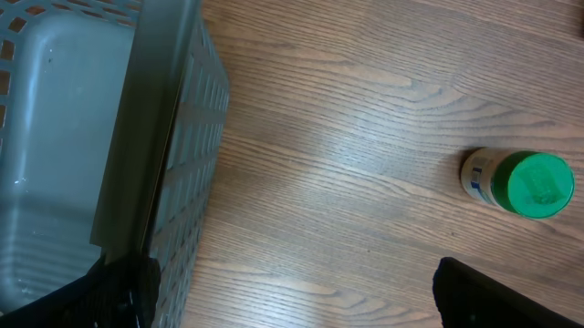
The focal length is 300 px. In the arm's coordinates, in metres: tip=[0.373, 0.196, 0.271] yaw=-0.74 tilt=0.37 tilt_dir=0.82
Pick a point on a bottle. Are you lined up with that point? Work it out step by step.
Bottle: at (518, 182)
Spot straight below the gripper: (291, 172)
Error right in the image ≈ 0.221 m
Error up in the image ≈ 0.003 m
Image right, in the arm's axes = (cos(yaw), sin(yaw)) = (cos(-0.74), sin(-0.74)) = (0.738, -0.674)
Image up, in the arm's axes = (-sin(yaw), cos(yaw)) = (0.674, 0.738)
Move = error right · image right + error up · image up = 0.221 · (0.738, -0.674) + 0.003 · (0.674, 0.738) = (0.165, -0.147) m
New position = tip + move = (0.373, 0.196) + (0.165, -0.147) = (0.538, 0.049) m
Distance to move = √(0.165² + (-0.147)²) = 0.221 m
Lined up (within 0.02 m)? 0.221 ≥ 0.02, so no
